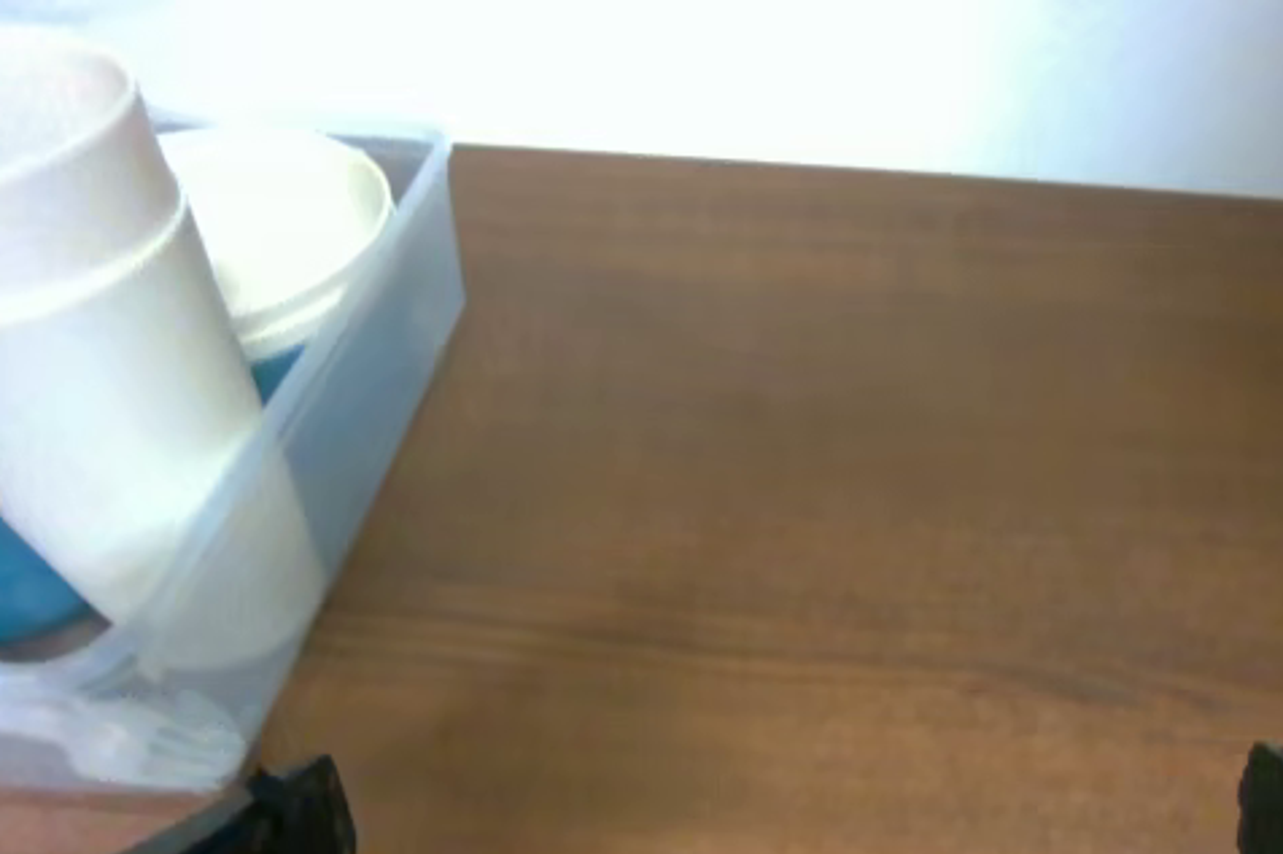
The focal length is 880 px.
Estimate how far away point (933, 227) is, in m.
0.578
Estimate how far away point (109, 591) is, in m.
0.274
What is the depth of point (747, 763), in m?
0.317
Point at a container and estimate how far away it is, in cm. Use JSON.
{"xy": [111, 685], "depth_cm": 23.2}
